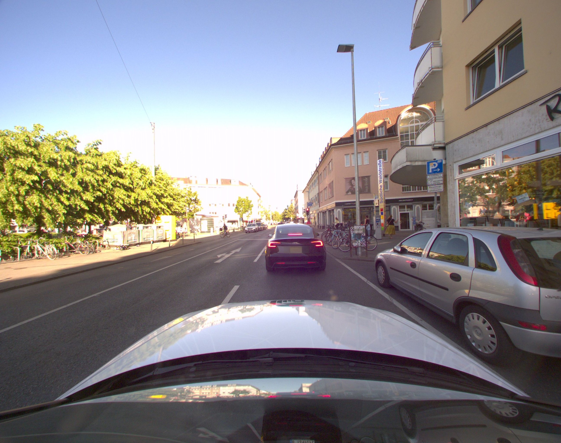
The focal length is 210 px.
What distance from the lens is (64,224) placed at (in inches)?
462

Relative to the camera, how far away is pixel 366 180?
85.2 feet

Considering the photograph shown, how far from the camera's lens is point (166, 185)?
67.7 feet

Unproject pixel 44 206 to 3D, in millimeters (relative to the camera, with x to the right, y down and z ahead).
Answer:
(-11541, -671, 10081)

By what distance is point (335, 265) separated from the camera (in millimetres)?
7152

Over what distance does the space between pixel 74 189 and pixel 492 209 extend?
64.2ft

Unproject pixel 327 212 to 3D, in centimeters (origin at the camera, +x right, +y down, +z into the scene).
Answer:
(665, -119, 3248)

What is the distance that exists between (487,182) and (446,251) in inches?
305

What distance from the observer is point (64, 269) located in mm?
8069

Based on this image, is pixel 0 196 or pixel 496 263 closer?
pixel 496 263

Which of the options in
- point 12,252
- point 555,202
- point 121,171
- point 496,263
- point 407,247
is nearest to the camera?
point 496,263

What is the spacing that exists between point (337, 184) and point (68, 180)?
2458cm

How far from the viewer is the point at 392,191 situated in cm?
2495

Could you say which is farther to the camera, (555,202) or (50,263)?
(50,263)

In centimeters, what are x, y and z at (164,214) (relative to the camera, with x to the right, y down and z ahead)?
(-1151, -53, 2016)

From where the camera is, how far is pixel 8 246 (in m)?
9.54

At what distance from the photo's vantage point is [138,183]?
53.1 feet

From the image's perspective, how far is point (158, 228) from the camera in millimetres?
18015

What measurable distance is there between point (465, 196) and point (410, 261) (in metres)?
6.84

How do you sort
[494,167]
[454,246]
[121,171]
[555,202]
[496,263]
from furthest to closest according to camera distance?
[121,171] → [494,167] → [555,202] → [454,246] → [496,263]

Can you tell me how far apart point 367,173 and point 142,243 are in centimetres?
2447

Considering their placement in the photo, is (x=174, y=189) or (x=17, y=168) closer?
(x=17, y=168)

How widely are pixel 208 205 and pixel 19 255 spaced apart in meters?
71.6
